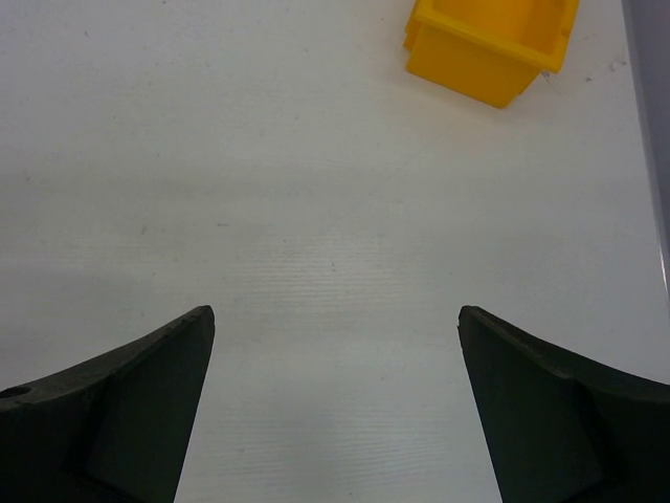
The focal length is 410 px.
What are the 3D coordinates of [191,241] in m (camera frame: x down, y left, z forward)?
(-0.013, 0.121, 0.328)

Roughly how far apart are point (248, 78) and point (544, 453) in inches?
14.07

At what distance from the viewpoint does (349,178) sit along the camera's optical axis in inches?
13.84

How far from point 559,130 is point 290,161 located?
25.2 cm

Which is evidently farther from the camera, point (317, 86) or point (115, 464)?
point (317, 86)

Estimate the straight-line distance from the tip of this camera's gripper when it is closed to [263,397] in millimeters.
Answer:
195

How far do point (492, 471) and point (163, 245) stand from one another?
0.314m

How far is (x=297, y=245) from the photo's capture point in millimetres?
336

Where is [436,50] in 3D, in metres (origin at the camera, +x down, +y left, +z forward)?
(-0.172, -0.077, 0.340)

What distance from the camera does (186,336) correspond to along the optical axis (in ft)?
0.404

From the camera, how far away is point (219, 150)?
1.126 ft

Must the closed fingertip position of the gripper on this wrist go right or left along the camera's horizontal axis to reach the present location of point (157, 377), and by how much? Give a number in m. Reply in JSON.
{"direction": "left", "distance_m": 0.046}

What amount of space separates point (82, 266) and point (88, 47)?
0.619 feet

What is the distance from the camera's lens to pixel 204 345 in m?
0.139

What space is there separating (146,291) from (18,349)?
0.098m

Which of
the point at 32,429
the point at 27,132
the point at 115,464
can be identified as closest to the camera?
the point at 32,429

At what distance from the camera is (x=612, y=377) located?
8.1 cm

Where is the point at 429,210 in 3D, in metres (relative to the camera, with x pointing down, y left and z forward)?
(-0.041, -0.074, 0.354)

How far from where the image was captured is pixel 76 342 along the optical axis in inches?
12.02

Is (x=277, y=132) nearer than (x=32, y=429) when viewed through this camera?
No

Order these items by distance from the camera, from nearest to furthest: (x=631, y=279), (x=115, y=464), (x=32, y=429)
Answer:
1. (x=32, y=429)
2. (x=115, y=464)
3. (x=631, y=279)

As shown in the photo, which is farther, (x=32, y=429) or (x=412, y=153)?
(x=412, y=153)

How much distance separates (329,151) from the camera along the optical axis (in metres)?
0.354

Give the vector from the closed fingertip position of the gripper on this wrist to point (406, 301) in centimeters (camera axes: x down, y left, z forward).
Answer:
(1.7, -5.3, 18.8)

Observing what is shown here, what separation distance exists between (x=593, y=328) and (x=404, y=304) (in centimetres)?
16.6

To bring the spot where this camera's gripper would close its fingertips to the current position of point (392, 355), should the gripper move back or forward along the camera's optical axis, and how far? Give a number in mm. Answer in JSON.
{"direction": "forward", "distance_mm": 179}

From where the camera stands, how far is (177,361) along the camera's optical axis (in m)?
0.116
